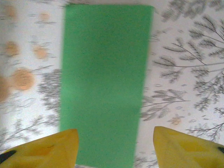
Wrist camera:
**Give me the in-plane correction for aiming the gripper at the paper at <105, 80>. In cm, please. Round it. Tell me briefly.**
Approximately 1 centimetre to the left and 0 centimetres up.

**What's the z-distance of the paper at <105, 80> from the camera (cm)? Round it. Tell me briefly.**
16 centimetres or so.

